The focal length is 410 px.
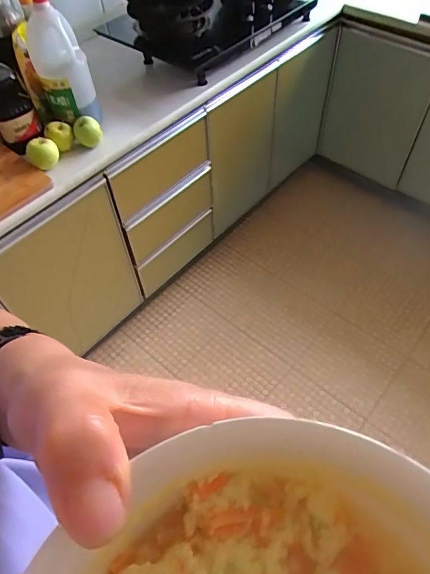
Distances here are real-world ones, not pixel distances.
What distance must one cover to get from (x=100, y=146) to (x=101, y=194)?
6.61 inches

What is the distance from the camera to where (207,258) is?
185.4 cm

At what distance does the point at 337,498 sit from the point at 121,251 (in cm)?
122.3

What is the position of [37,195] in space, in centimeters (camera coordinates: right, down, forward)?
(-39.7, -20.5, 91.5)

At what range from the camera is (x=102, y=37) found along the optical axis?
1.113 m

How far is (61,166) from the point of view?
946 mm

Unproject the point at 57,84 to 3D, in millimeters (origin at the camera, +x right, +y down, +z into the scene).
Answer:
(-350, -449, 907)

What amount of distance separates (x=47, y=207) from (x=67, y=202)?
0.071 metres

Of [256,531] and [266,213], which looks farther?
[266,213]

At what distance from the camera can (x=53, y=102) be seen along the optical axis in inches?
37.38

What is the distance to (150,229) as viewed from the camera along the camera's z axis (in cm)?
134.9

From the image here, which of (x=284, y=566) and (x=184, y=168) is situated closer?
(x=284, y=566)

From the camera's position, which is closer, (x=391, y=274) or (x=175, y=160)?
(x=175, y=160)

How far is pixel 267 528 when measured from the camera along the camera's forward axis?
13.2cm

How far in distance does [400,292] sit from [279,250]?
52.1 centimetres

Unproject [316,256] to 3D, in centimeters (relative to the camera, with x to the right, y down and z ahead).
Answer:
(43.1, -12.9, 172.7)

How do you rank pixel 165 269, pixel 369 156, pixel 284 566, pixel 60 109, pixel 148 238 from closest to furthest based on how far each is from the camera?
pixel 284 566, pixel 60 109, pixel 148 238, pixel 165 269, pixel 369 156

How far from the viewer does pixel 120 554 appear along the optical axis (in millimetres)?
132

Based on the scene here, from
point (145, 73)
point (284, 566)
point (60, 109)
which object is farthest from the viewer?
point (145, 73)

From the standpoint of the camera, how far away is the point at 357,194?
187.4 cm

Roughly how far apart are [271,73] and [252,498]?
143.7 centimetres

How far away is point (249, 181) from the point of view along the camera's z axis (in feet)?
5.827

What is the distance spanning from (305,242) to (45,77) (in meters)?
1.216
